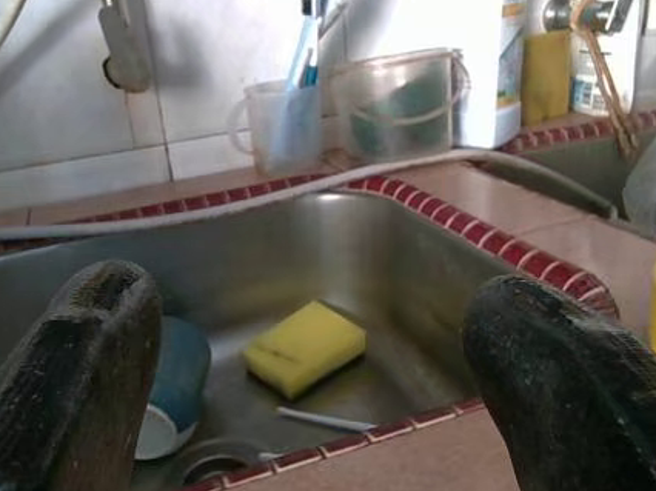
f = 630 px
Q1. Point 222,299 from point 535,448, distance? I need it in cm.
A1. 47.9 centimeters

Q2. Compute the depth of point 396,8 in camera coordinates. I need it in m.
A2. 0.618 meters

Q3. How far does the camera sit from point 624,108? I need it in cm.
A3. 68.3 centimeters

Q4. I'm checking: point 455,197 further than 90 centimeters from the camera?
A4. no

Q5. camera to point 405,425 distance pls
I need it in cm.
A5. 24.7 centimeters

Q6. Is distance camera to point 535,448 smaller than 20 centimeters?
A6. yes

